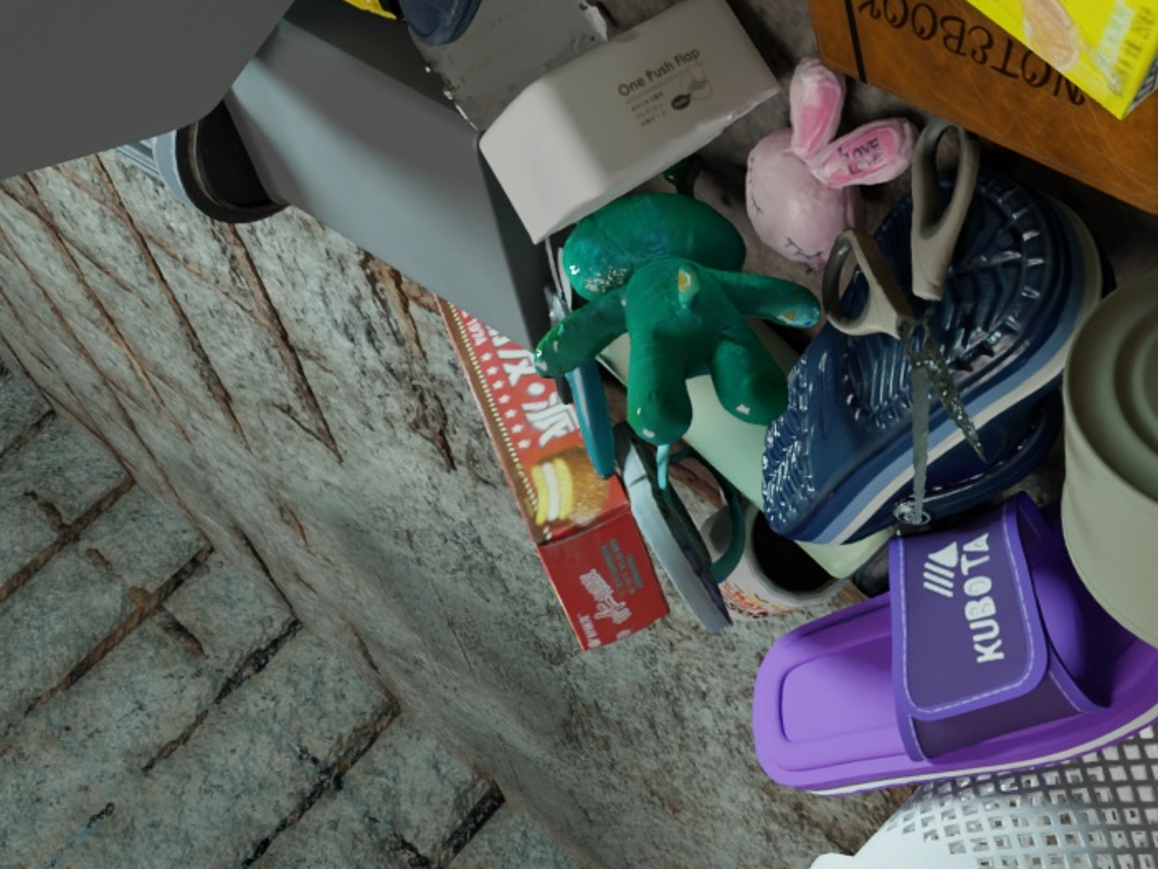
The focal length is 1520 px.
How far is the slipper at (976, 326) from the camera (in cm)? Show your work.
Edge pixels: (1005, 175), (838, 543)
Physical span parallel to the image plane ≈ 17.3 cm
Span in the image = √((1005 - 838)² + (543 - 175)²) = 404 px
Depth = focal length × physical span / span in the image = 1520 × 17.3 / 404 = 65.1 cm
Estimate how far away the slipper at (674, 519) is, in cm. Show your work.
Edge pixels: (620, 424), (715, 632)
Physical span parallel to the image plane ≈ 12.6 cm
Span in the image = √((715 - 620)² + (632 - 424)²) = 229 px
Depth = focal length × physical span / span in the image = 1520 × 12.6 / 229 = 83.6 cm
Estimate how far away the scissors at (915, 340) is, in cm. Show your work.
Edge pixels: (920, 133), (928, 522)
Physical span parallel to the image plane ≈ 14.5 cm
Span in the image = √((928 - 920)² + (522 - 133)²) = 389 px
Depth = focal length × physical span / span in the image = 1520 × 14.5 / 389 = 56.7 cm
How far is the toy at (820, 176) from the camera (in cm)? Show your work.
Edge pixels: (903, 117), (803, 265)
Physical span parallel to the image plane ≈ 7.6 cm
Span in the image = √((903 - 803)² + (265 - 117)²) = 179 px
Depth = focal length × physical span / span in the image = 1520 × 7.6 / 179 = 64.5 cm
